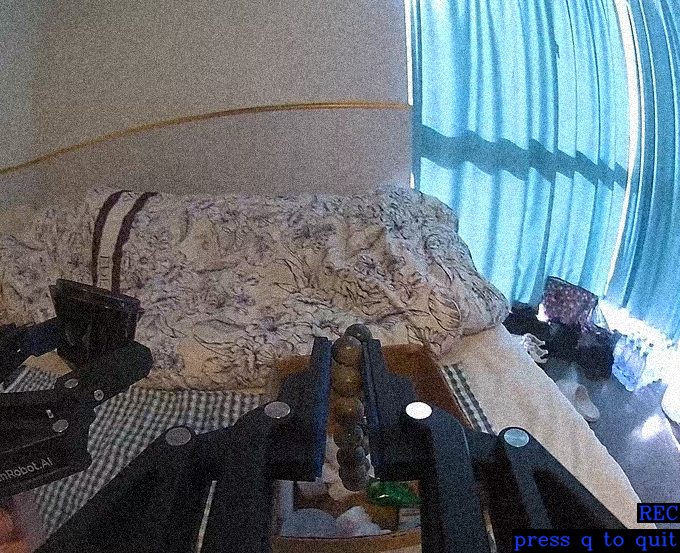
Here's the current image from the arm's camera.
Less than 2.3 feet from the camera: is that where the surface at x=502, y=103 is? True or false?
false
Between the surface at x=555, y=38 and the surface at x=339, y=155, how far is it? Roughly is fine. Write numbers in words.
five feet
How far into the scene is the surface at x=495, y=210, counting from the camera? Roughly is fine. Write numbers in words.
five feet
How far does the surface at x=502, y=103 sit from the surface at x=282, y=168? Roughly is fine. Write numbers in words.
four feet
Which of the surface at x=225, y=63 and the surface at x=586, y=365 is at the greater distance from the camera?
the surface at x=586, y=365
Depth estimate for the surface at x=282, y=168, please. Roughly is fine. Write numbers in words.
four feet
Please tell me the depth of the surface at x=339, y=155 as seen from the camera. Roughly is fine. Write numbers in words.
four feet
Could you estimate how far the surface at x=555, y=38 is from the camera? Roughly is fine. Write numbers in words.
three feet
